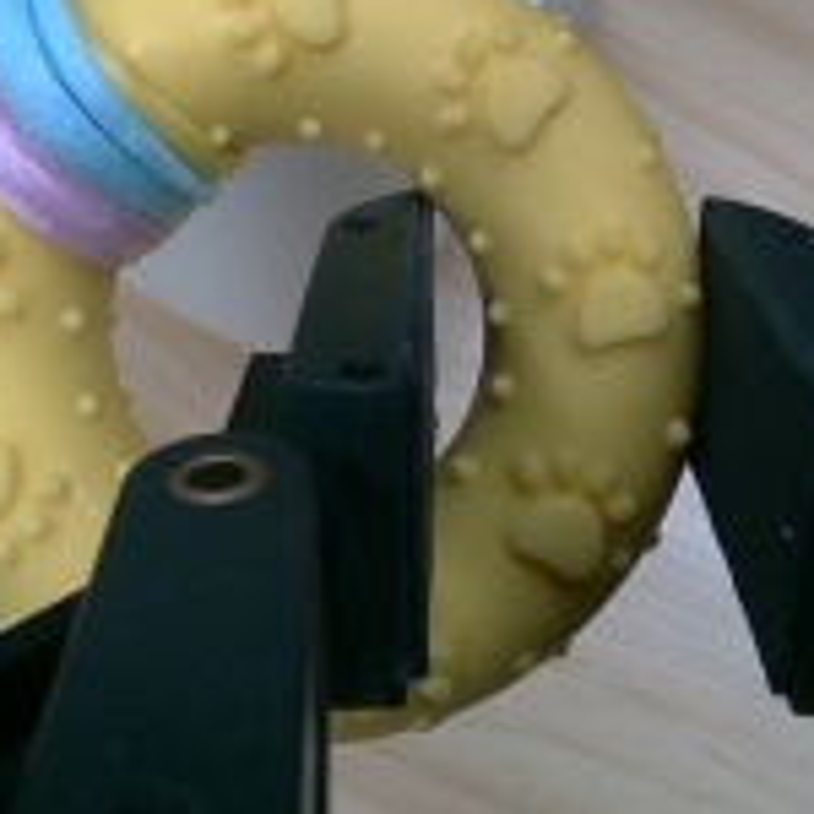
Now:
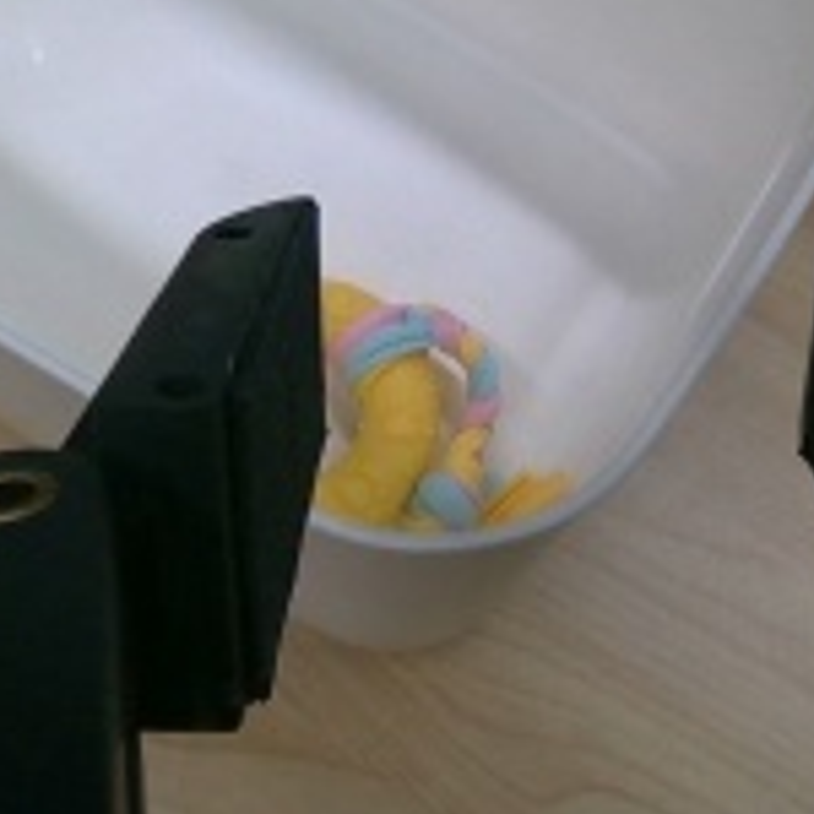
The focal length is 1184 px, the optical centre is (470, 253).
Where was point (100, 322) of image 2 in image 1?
hidden
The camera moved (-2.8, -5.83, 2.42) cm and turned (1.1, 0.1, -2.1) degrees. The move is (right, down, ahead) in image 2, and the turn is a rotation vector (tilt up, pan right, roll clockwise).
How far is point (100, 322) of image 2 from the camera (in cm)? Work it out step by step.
Same point in image 1: hidden, so can't triangulate
Depth by eye ≈ 30.7 cm
